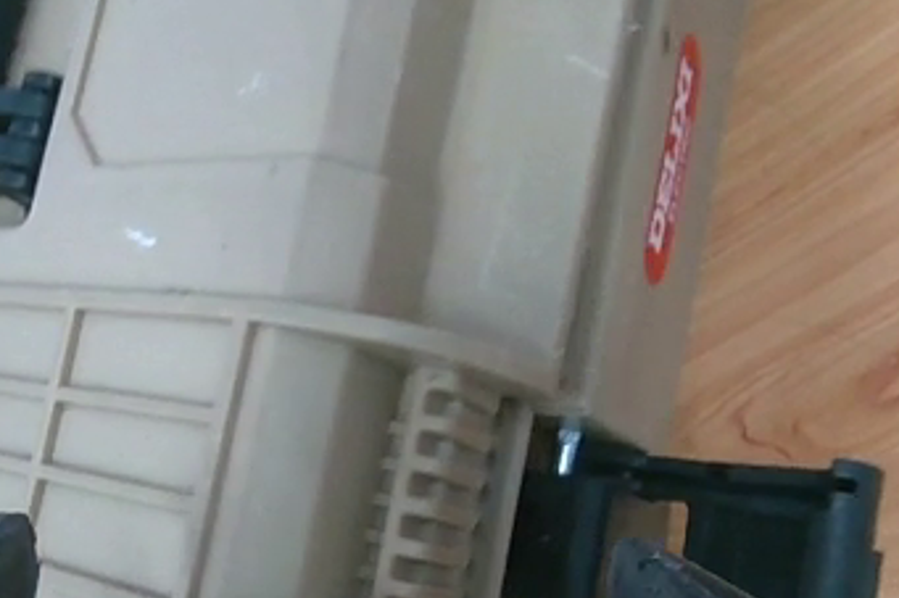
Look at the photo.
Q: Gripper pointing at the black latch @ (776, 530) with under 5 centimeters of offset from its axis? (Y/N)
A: N
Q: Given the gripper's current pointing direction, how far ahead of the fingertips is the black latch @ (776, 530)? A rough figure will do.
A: Roughly 4 centimeters ahead of the tips.
